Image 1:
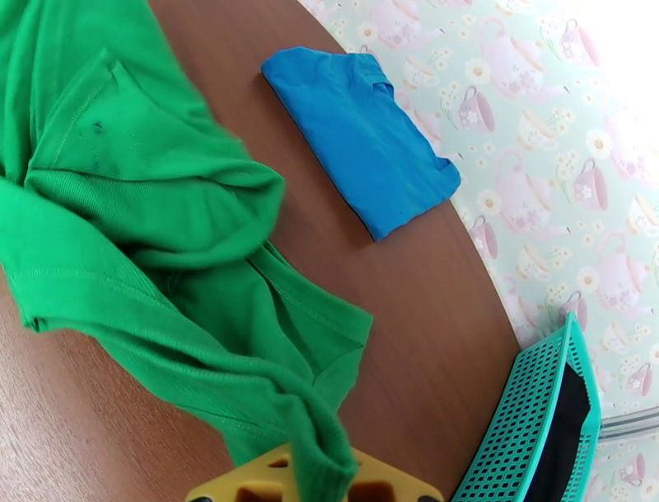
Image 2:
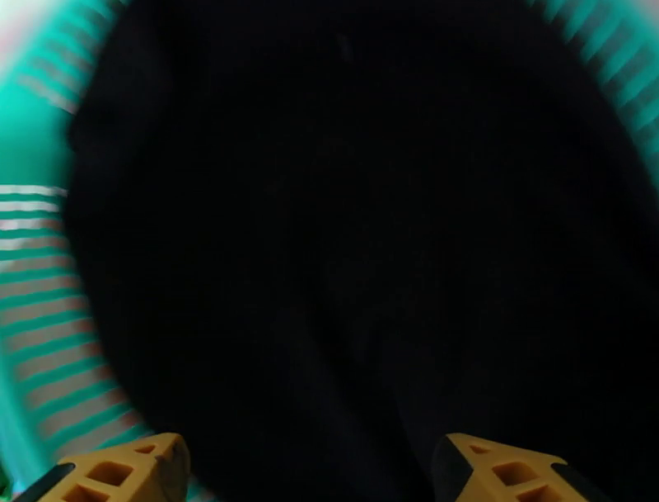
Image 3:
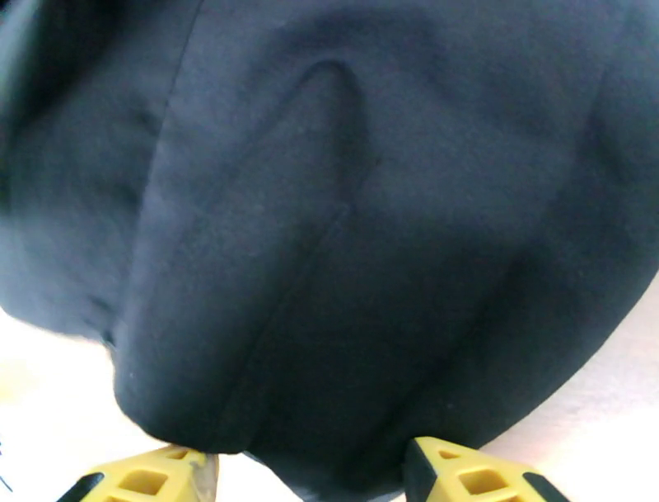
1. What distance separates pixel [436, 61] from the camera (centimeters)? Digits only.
7.7
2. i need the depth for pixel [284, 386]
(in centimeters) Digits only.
10.3
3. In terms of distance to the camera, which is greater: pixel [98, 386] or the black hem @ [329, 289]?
pixel [98, 386]
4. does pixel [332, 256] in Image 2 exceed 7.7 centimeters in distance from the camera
yes
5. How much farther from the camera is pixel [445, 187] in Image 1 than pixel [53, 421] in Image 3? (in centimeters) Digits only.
25.2
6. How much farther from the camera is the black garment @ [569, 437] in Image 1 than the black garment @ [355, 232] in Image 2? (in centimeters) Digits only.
21.9
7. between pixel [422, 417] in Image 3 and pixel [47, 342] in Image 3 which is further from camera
pixel [47, 342] in Image 3
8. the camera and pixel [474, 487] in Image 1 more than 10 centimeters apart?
yes
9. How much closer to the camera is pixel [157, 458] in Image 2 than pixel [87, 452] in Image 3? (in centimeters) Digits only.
7.9
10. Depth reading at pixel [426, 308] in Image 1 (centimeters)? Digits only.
35.7
